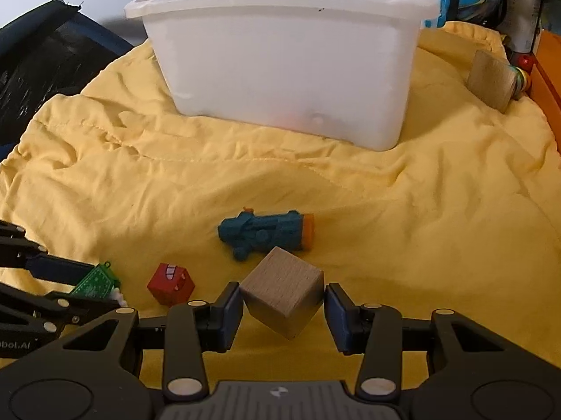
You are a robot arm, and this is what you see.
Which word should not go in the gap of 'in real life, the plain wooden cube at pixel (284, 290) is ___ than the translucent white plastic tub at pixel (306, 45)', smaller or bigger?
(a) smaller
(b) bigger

b

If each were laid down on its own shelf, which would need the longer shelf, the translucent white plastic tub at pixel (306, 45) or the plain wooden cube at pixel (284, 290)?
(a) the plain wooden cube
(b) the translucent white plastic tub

b

